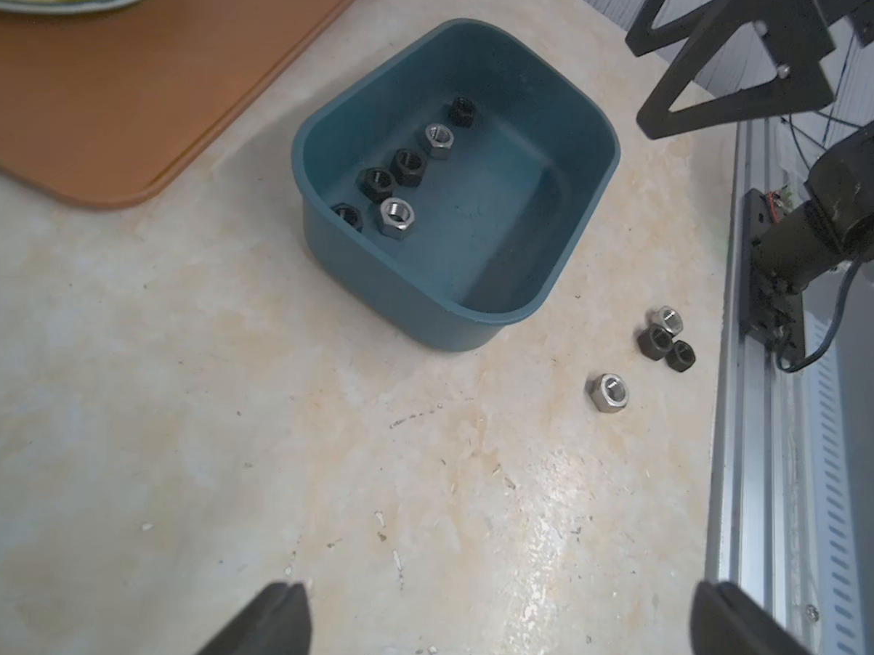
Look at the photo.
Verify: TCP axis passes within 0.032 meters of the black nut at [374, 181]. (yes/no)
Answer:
No.
